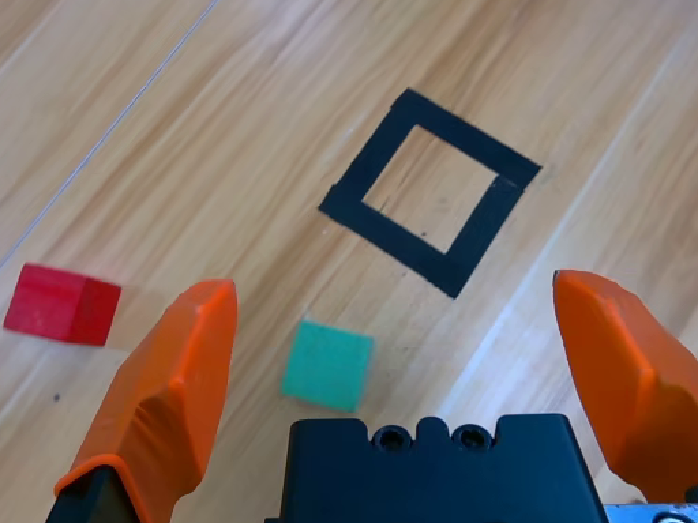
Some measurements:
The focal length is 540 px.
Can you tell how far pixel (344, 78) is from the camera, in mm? 362 millimetres.
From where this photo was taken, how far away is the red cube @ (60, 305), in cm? The depth is 30.3 centimetres.
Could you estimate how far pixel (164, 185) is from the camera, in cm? Around 35.8 centimetres.
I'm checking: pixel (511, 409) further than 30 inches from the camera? Nope.
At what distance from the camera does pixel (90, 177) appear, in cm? I'd say 36.5 centimetres.
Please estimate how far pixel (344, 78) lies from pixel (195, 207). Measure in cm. Approximately 13.1 centimetres.
